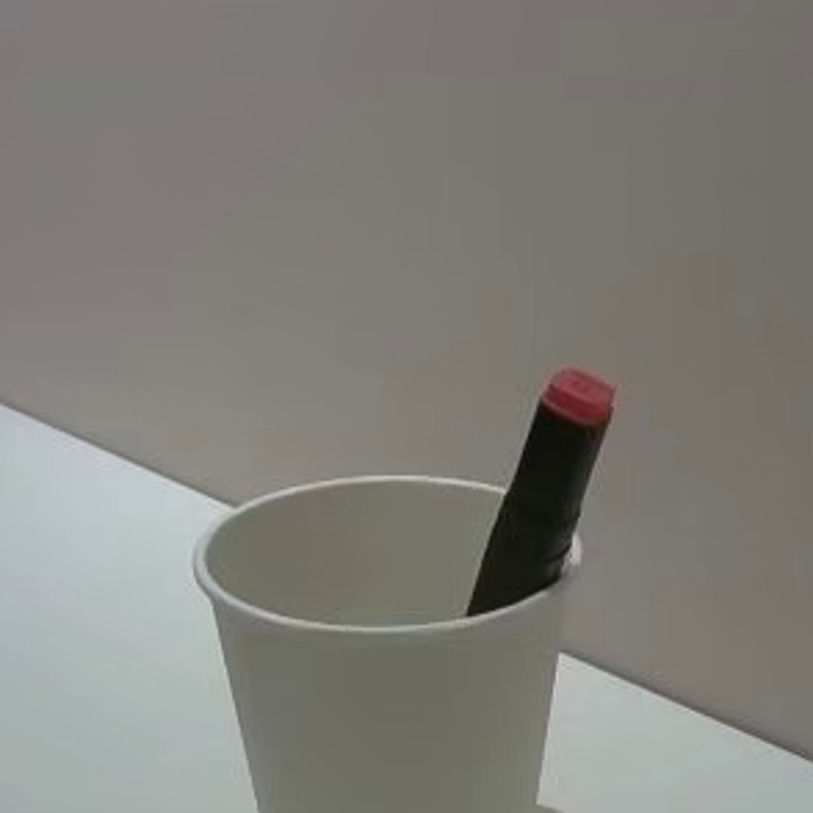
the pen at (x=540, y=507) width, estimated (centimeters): 1.5
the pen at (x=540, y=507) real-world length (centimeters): 5.2
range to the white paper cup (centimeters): 22.4
